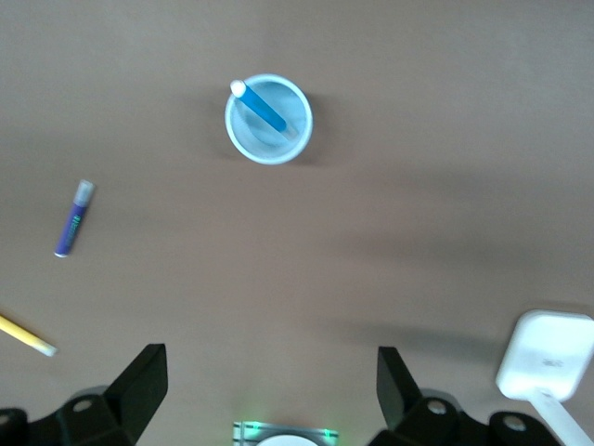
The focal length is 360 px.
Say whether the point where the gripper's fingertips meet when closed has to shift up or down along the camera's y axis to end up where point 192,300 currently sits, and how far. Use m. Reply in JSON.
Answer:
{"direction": "down", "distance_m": 0.062}

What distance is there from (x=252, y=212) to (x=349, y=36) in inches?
10.20

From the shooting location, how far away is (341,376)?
61.8 cm

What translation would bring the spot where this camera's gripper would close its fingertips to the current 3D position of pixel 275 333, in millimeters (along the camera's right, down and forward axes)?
(-29, 119, 426)

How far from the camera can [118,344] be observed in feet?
2.006

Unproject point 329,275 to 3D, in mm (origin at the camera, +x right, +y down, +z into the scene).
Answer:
(47, 78, 548)

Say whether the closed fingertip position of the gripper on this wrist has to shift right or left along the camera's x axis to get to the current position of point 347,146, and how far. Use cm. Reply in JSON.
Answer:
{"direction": "right", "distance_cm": 7.5}

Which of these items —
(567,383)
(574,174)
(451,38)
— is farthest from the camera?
(567,383)

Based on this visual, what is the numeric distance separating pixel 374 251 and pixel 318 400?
30.6 centimetres

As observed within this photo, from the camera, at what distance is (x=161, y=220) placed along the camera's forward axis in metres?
0.527

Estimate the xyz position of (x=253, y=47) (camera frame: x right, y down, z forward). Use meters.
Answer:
(-0.056, -0.217, 0.440)

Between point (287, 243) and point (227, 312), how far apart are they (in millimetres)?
157

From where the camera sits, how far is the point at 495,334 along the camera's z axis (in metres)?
0.575

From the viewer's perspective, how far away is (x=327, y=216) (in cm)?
51.5

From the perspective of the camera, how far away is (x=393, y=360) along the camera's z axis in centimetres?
13.3

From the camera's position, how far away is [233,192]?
0.507m

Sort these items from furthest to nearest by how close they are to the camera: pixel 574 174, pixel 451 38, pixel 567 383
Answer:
pixel 567 383
pixel 574 174
pixel 451 38

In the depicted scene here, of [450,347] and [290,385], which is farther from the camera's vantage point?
[290,385]

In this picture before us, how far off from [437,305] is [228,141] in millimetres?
399

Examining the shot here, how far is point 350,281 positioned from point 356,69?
0.299m

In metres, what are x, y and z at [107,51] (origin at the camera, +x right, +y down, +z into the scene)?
(-0.241, -0.217, 0.447)

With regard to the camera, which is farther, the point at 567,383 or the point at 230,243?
the point at 567,383

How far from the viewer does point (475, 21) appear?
42.0cm

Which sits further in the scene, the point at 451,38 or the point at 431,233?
the point at 431,233

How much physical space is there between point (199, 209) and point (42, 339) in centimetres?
38.3

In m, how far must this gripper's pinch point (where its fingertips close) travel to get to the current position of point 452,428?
0.086

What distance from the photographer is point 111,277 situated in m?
0.565
